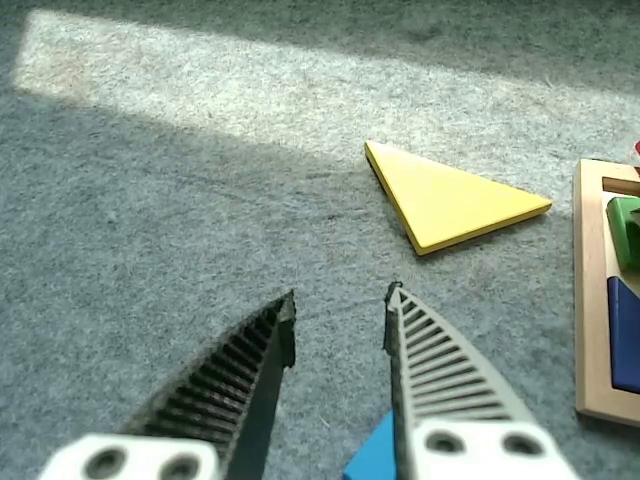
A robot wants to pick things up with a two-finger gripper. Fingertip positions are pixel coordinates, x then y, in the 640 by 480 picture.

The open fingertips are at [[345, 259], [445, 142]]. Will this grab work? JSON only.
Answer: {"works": false, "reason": "slips"}

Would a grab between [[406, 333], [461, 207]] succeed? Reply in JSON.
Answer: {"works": false, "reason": "finger_hits_object"}

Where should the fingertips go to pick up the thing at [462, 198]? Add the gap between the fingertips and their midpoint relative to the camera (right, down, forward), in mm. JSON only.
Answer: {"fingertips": [[410, 276], [458, 162]], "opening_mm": 70, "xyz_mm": [56, -12, 218]}

